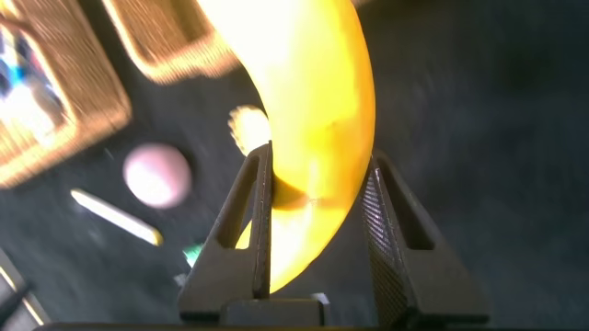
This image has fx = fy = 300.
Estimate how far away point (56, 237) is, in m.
0.533
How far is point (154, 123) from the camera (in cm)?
34.5
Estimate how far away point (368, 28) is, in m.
0.223
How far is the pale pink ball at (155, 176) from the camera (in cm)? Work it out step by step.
Actual size ≈ 6.9 cm
Edges: (136, 196), (180, 153)
Apparent size = √((180 − 136)² + (196 − 153)²) = 62 px
Depth = focal length × actual size / apparent size = 300 × 6.9 / 62 = 33.4 cm
